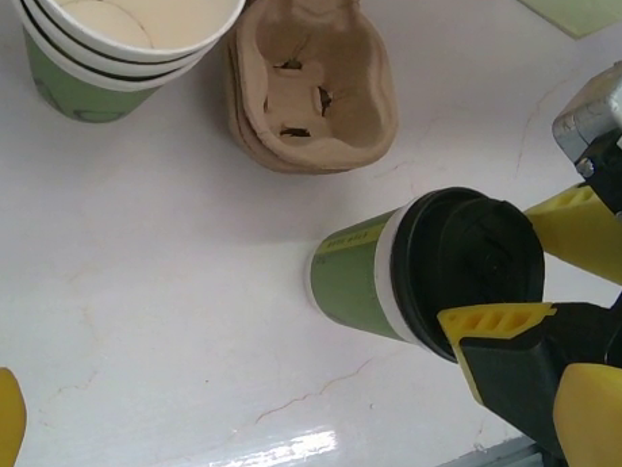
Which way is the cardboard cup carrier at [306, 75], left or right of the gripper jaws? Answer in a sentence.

For the cardboard cup carrier at [306, 75], it's right.

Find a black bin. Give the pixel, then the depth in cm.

I can't find the black bin in this picture.

